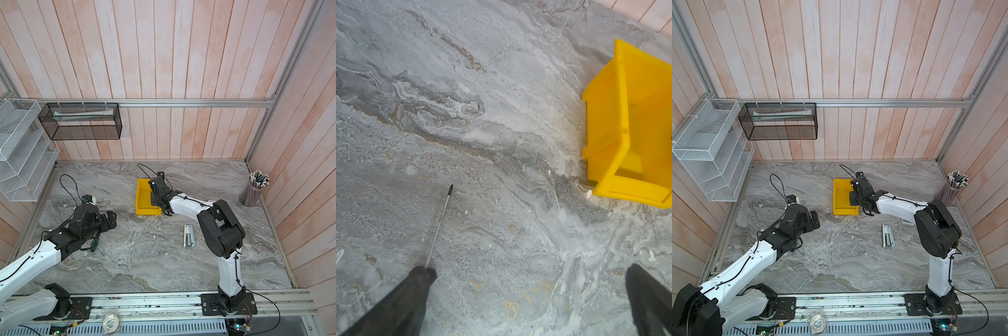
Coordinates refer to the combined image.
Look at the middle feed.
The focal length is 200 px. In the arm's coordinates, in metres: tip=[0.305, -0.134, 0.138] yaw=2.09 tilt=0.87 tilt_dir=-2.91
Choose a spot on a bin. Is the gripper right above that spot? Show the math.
Bin: at (609, 134)
Spot straight below the gripper: (486, 259)
Gap right in the picture ~ 0.127 m
Gap up in the picture ~ 0.125 m
Picture right, in the arm's axes = (cos(yaw), sin(yaw)) = (cos(2.09), sin(2.09)) = (-0.496, 0.868)
Picture up, in the arm's axes = (-sin(yaw), cos(yaw)) = (-0.868, -0.496)
Move = gap right * picture right + gap up * picture up = 0.127 * (-0.496, 0.868) + 0.125 * (-0.868, -0.496) = (-0.171, 0.048) m
Goal = tip + move = (0.305, -0.134) + (-0.171, 0.048) = (0.134, -0.086) m
Length of the move = sqrt((-0.171)**2 + 0.048**2) = 0.178 m
Lined up (within 0.02 m)? 0.178 >= 0.02, so no
